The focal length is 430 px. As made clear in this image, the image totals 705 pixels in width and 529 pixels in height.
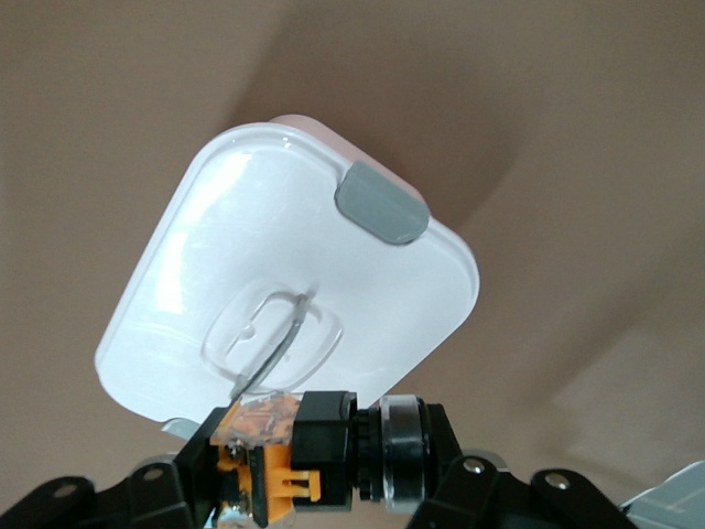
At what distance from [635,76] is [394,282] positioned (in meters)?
0.294

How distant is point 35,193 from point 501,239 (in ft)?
1.679

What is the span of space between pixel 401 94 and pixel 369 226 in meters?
0.170

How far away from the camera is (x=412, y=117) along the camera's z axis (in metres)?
0.405

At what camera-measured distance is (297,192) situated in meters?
0.282

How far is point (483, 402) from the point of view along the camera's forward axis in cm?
63.2

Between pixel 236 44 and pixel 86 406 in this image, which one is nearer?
pixel 236 44

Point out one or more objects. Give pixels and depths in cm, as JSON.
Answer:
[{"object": "box", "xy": [253, 287], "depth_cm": 32.7}]

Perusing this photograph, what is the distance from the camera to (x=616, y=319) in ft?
1.764

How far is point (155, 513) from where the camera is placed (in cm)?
9.0

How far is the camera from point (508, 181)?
43.8 cm

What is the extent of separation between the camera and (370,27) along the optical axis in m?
0.363

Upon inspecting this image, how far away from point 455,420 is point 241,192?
1.716 ft

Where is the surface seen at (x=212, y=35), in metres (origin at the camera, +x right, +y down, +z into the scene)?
(-0.125, -0.201, 0.369)

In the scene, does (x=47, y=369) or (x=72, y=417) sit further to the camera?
(x=72, y=417)

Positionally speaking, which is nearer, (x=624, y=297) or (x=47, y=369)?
(x=624, y=297)

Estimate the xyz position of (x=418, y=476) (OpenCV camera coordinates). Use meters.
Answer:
(0.018, 0.060, 0.121)

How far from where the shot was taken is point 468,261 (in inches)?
12.51
